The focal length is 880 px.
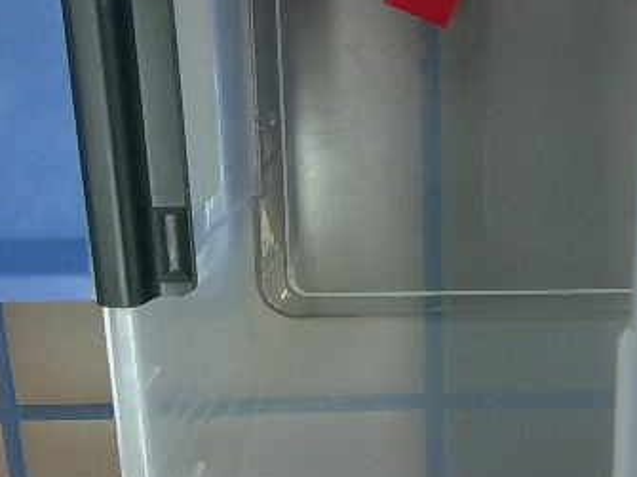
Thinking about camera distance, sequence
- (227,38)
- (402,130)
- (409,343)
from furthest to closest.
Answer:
1. (409,343)
2. (402,130)
3. (227,38)

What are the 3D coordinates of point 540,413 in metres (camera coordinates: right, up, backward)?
(0.121, -0.095, -0.482)

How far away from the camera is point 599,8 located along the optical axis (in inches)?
16.39

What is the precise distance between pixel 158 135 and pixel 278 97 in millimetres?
169

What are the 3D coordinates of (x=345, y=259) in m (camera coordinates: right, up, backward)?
(0.014, -0.011, -0.463)

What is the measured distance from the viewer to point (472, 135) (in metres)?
0.439

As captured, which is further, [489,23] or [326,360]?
[326,360]

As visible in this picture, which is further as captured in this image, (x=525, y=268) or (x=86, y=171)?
(x=525, y=268)

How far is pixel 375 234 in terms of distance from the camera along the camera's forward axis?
1.502 ft

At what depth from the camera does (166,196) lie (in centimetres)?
28.4

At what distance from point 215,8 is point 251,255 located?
0.138 metres

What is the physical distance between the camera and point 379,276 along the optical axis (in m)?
0.464

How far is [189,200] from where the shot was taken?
0.288 m

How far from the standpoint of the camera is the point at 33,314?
485 millimetres

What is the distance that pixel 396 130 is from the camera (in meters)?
0.440

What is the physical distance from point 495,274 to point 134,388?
0.222 meters

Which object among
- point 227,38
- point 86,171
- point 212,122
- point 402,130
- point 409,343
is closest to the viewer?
point 86,171

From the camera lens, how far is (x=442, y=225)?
0.454 m

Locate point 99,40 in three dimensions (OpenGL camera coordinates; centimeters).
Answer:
(-6.5, 5.9, -26.2)

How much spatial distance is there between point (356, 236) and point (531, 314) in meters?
0.102

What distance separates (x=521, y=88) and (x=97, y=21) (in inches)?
9.34

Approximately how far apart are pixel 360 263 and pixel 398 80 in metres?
0.098

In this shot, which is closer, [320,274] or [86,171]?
[86,171]
